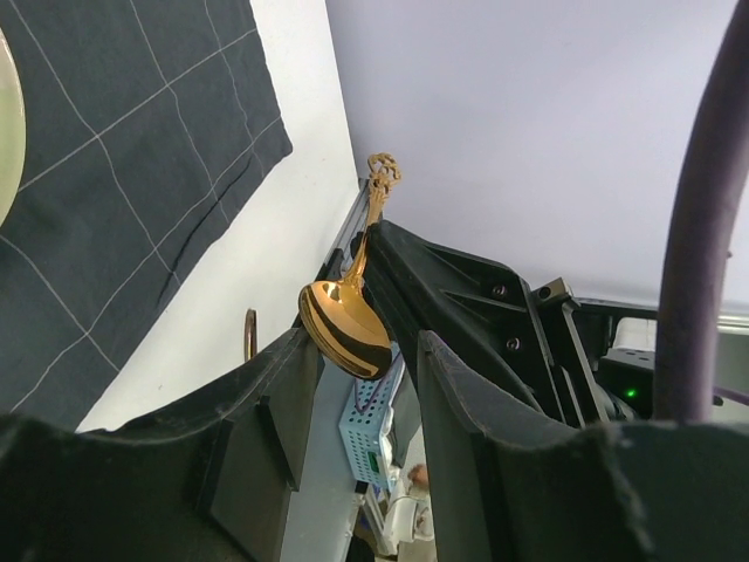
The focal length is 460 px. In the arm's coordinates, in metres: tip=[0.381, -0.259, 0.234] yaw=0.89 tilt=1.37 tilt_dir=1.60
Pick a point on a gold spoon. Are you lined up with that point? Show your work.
Gold spoon: at (346, 330)
Spot straight below the gripper: (365, 335)
Gap right in the image ≈ -0.005 m
Gap up in the image ≈ 0.003 m
Image right, in the arm's axes = (cos(yaw), sin(yaw)) = (cos(0.89), sin(0.89)) = (0.629, 0.777)
Image up, in the arm's axes = (-sin(yaw), cos(yaw)) = (-0.777, 0.629)
Move = gap right × image right + gap up × image up = -0.005 × (0.629, 0.777) + 0.003 × (-0.777, 0.629) = (-0.005, -0.002) m
Target = tip + move = (0.381, -0.259) + (-0.005, -0.002) = (0.376, -0.261) m
Distance to move = √((-0.005)² + (-0.002)²) = 0.005 m
Lined up (within 0.02 m)? 0.005 < 0.02, so yes
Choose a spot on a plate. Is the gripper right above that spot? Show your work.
Plate: at (14, 141)
Spot straight below the gripper: (365, 335)
Gap right in the image ≈ 0.052 m (measured parallel to the ground, though from here the point appears left of the landing spot)
Gap up in the image ≈ 0.071 m
Image right, in the arm's axes = (cos(yaw), sin(yaw)) = (cos(0.89), sin(0.89)) = (0.629, 0.777)
Image up, in the arm's axes = (-sin(yaw), cos(yaw)) = (-0.777, 0.629)
Move = gap right × image right + gap up × image up = 0.052 × (0.629, 0.777) + 0.071 × (-0.777, 0.629) = (-0.022, 0.085) m
Target = tip + move = (0.381, -0.259) + (-0.022, 0.085) = (0.359, -0.174) m
Distance to move = √((-0.022)² + 0.085²) = 0.088 m
Lined up (within 0.02 m)? 0.088 ≥ 0.02, so no
